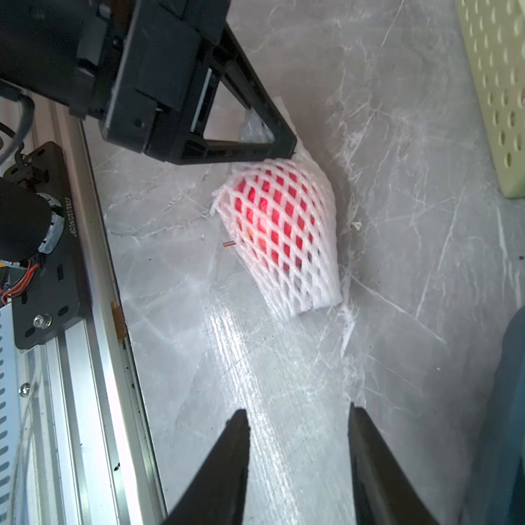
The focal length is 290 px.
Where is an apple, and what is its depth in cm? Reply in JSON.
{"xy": [253, 206], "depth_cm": 18.5}
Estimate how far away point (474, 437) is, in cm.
16.5
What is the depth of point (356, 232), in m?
0.216
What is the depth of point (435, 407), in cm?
17.4
